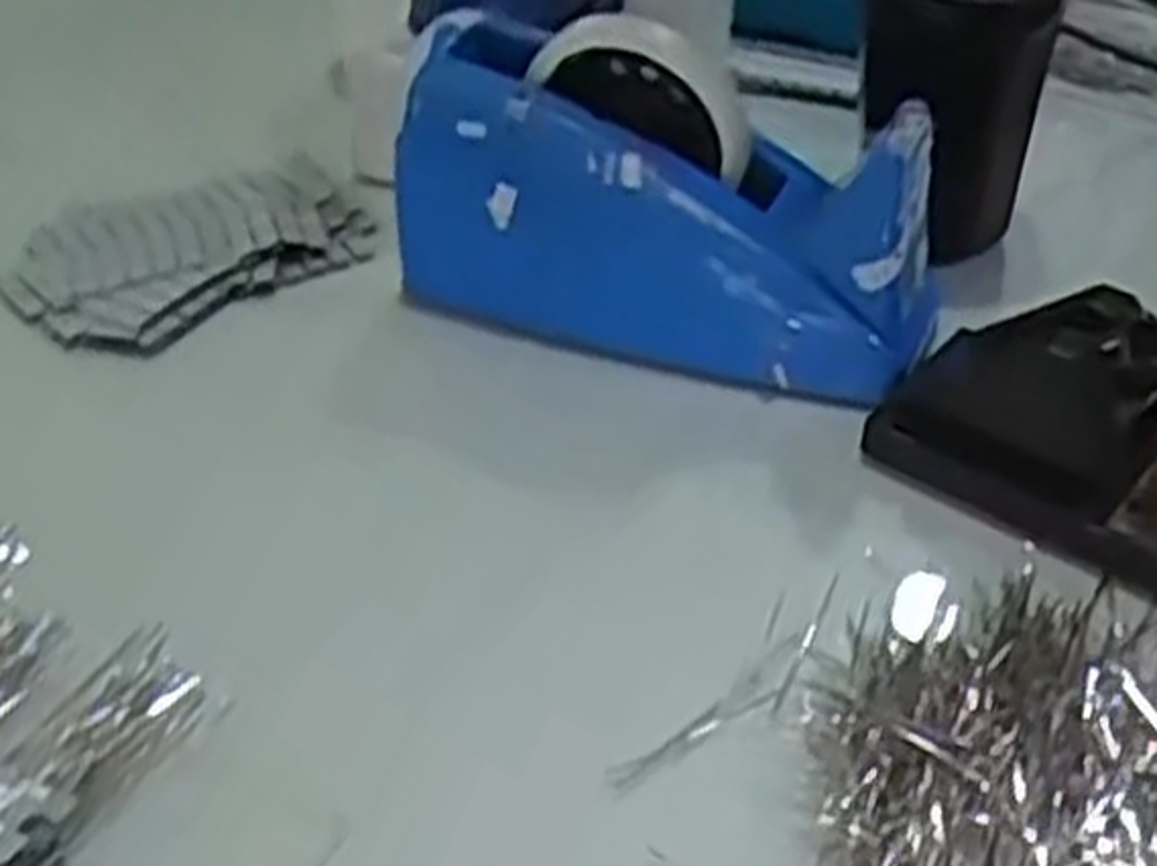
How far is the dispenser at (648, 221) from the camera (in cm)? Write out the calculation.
Endpoints: (394, 167), (933, 283)
Actual span ≈ 21.0 cm
Span in the image = √((933 − 394)² + (283 − 167)²) = 551 px
Focal length ≈ 1560 px
Depth = focal length × actual span / span in the image = 1560 × 21.0 / 551 = 59.5 cm
